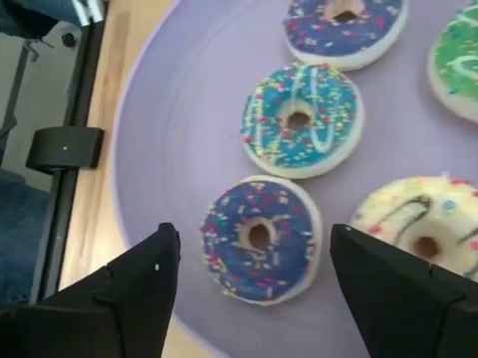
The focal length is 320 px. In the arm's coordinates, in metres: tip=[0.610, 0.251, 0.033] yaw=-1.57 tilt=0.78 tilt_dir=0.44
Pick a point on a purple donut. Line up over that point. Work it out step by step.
Purple donut: pixel (261, 239)
Going straight down, the gripper lands at: (266, 239)
Error right in the picture ≈ -0.002 m
Error up in the picture ≈ 0.001 m
Picture right, in the arm's axes = (cos(yaw), sin(yaw)) = (cos(-1.57), sin(-1.57)) = (0.001, -1.000)
Picture up, in the arm's axes = (-sin(yaw), cos(yaw)) = (1.000, 0.001)
Move = error right * picture right + error up * picture up = -0.002 * (0.001, -1.000) + 0.001 * (1.000, 0.001) = (0.001, 0.002) m
Goal = tip + move = (0.610, 0.251) + (0.001, 0.002) = (0.611, 0.253) m
Distance to move = sqrt(0.001^2 + 0.002^2) = 0.002 m
Lined up to begin with (within 0.02 m)? 0.002 < 0.02, so yes
